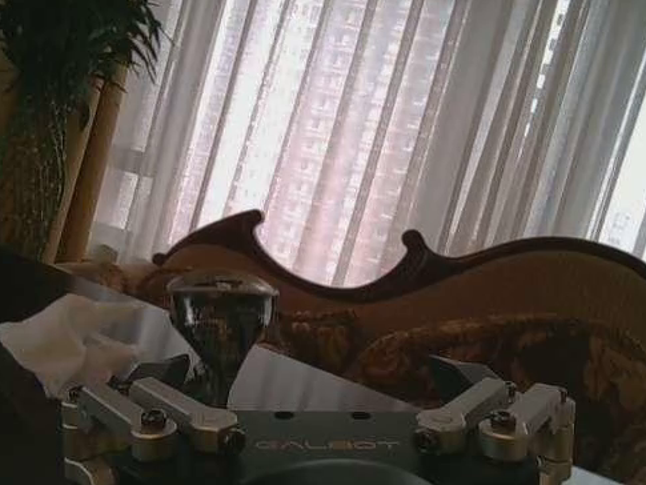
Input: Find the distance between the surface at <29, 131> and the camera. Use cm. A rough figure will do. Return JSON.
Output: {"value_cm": 196}
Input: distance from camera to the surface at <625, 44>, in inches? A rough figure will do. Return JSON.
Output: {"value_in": 85}
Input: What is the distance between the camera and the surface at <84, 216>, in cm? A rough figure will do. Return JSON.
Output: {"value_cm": 264}
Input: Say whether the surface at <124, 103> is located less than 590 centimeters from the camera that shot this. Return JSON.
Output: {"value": true}
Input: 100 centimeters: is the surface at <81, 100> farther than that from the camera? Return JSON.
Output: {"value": true}
